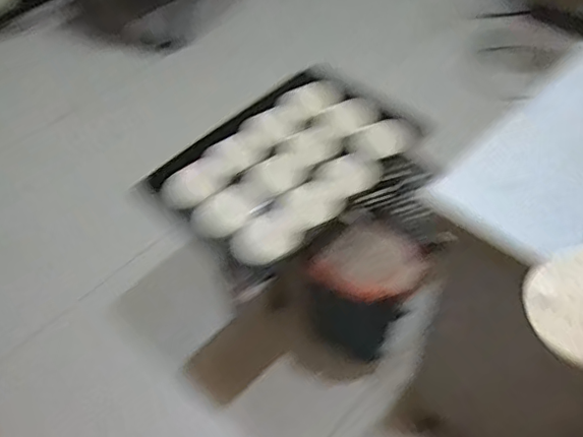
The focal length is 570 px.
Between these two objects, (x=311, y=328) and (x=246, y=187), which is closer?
(x=246, y=187)

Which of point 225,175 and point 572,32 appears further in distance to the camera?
point 572,32

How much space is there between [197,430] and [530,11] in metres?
1.61

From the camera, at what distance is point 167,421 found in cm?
132.4

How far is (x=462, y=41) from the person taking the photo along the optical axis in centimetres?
209.3

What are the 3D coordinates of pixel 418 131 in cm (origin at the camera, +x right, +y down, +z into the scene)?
(29.4, -20.1, 131.2)

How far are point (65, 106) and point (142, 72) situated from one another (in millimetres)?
722

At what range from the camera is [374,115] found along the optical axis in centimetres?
132.8

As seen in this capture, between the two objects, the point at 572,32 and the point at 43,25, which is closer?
the point at 572,32

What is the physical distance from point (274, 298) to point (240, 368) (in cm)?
19.0

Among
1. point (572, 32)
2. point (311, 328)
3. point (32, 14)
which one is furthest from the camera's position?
point (32, 14)

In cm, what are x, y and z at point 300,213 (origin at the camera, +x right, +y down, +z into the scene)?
(2.0, -1.0, 121.3)

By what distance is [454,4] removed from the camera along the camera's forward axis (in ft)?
6.78

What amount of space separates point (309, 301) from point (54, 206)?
163.8cm

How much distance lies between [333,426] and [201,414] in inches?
12.41

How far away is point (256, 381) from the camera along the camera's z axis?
1.41m

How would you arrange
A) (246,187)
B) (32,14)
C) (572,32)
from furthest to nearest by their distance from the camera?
(32,14) → (572,32) → (246,187)

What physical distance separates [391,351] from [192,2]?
1531mm

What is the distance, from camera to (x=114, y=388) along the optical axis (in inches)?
51.41

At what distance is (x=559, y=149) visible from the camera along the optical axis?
0.80m

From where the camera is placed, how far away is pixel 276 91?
53.31 inches

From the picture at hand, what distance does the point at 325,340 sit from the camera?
142.7 cm

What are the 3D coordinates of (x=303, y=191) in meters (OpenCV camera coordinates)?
(0.027, -0.060, 1.260)
